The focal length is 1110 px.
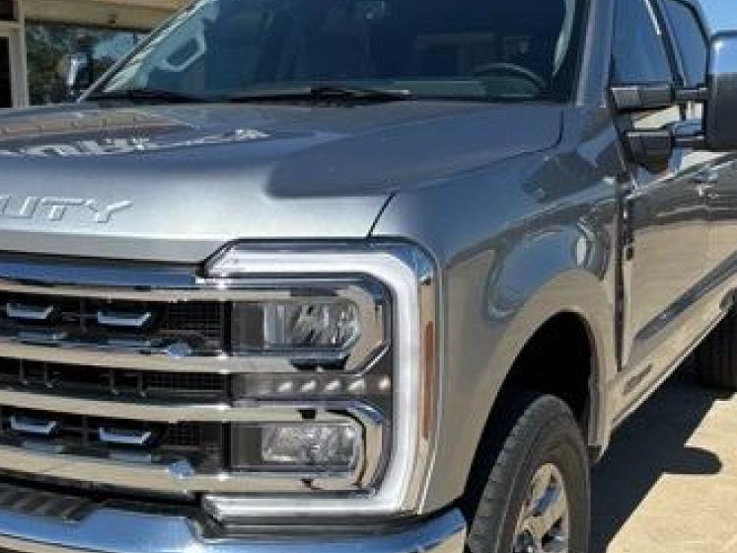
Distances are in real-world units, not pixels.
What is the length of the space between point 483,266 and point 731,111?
1183mm

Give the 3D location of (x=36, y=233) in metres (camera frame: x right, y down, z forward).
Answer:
(-0.60, -0.08, 1.97)

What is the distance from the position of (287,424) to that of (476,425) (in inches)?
16.1

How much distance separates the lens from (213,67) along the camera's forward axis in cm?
366

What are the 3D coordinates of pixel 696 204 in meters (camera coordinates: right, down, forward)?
(1.18, -0.26, 4.14)

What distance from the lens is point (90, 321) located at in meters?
1.97

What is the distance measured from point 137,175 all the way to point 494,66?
1.55 metres

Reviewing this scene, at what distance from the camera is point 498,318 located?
222cm

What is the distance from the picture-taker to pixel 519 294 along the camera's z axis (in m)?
2.32

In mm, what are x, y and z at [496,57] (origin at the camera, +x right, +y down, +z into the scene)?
(368, -633, 3288)

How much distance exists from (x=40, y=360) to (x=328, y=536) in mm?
615

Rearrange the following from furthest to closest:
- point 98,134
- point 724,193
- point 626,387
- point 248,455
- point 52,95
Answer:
point 52,95, point 724,193, point 626,387, point 98,134, point 248,455

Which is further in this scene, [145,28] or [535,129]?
[145,28]

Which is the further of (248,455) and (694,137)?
(694,137)

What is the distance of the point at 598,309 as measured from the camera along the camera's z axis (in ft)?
9.48

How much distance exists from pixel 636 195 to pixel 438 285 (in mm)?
1503

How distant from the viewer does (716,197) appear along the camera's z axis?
4.54 metres

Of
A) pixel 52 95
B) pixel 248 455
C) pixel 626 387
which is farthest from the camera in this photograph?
pixel 52 95

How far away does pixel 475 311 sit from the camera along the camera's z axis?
6.95ft

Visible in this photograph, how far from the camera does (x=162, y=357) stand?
6.22ft

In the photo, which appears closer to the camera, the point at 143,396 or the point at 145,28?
the point at 143,396

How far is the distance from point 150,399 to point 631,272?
70.3 inches

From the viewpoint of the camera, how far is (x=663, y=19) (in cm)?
432
